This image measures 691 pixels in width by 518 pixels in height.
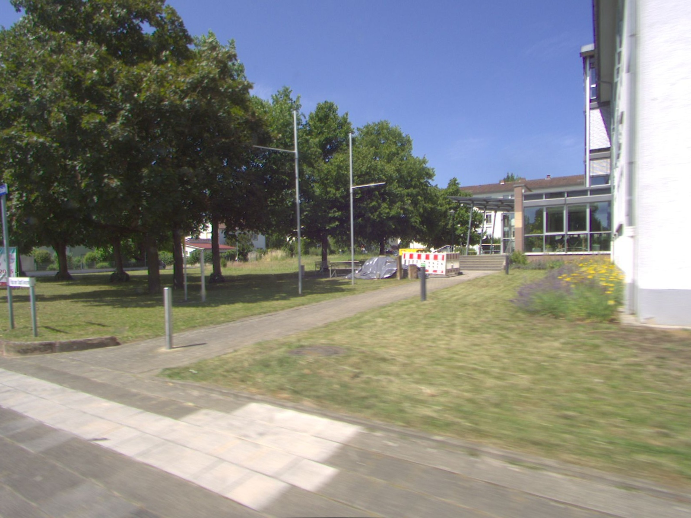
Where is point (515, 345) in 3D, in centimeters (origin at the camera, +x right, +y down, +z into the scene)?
(226, 111, 571)

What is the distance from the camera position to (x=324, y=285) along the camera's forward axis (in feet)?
58.6

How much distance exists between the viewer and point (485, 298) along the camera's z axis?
35.3ft

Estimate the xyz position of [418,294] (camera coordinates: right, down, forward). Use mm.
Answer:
(2245, 1056, 13117)

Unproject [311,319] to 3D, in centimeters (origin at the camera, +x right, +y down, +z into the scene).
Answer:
(-73, 123, 898)

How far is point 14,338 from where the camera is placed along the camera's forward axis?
6.78 m

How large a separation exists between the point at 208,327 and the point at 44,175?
5.55m

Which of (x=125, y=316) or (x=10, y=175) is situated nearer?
(x=125, y=316)

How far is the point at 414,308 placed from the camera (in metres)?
9.57

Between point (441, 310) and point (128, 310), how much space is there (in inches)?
285

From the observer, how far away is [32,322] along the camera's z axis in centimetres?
817

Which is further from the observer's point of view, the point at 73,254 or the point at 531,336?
the point at 73,254

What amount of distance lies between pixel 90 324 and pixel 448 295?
28.1 feet

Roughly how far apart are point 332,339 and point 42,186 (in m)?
9.28

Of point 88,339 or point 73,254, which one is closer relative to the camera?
point 88,339

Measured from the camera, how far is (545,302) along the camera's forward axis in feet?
23.3

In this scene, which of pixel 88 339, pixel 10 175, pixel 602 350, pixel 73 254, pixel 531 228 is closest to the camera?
pixel 602 350

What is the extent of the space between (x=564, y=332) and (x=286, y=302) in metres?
7.24

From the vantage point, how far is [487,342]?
19.2ft

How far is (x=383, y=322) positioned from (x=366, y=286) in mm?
8728

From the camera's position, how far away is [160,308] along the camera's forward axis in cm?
1058

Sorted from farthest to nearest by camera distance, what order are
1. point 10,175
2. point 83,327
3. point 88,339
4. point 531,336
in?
point 10,175, point 83,327, point 88,339, point 531,336

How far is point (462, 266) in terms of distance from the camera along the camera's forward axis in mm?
25441
